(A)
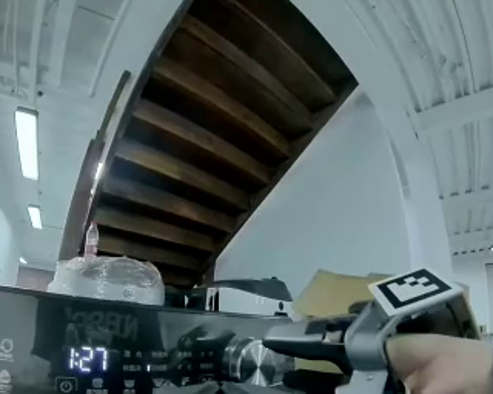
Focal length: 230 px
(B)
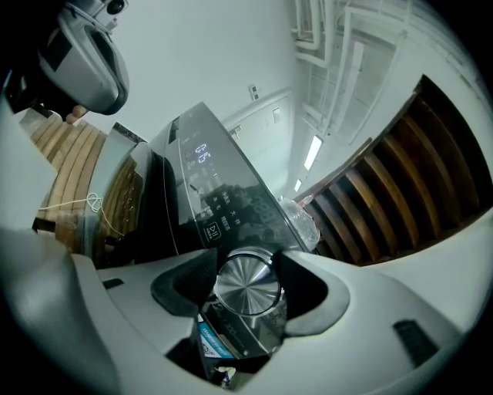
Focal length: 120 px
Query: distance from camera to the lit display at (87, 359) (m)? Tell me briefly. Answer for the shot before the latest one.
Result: 0.13 meters from the camera.
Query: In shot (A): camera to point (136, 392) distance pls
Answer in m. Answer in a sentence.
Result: The camera is 0.13 meters from point (136, 392).
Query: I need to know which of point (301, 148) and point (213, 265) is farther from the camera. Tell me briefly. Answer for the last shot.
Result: Farther: point (301, 148)
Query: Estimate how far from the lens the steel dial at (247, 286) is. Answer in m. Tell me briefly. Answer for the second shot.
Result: Maybe 0.08 meters.
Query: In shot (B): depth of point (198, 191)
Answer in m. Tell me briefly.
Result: Around 0.14 meters.
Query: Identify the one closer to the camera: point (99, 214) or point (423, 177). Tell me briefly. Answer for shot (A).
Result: Should be point (99, 214).
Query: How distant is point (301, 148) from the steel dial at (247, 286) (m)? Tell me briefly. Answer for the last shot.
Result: Close to 3.43 meters.
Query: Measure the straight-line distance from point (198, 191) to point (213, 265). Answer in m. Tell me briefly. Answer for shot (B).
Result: Around 0.09 meters.
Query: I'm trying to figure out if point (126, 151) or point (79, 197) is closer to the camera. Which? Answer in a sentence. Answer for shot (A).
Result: Point (126, 151) sits closer.
